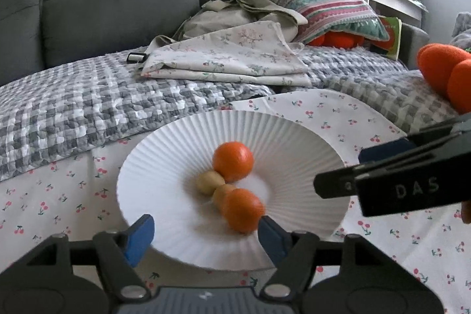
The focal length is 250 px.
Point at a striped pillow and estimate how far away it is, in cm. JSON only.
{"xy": [331, 7], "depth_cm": 48.1}
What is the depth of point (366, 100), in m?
0.335
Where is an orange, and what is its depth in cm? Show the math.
Location: (233, 160)
Endpoints: (218, 146), (247, 175)
Apparent span = √((247 − 218)² + (175 − 146)²) = 41 px
Real span ≈ 4.0 cm
Distance from the camera = focal length × real span ÷ apparent span = 250 × 4.0 ÷ 41 = 24.4 cm
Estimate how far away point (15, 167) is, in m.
0.284
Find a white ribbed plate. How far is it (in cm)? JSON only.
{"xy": [156, 182], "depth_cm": 23.3}
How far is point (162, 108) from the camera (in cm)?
34.9
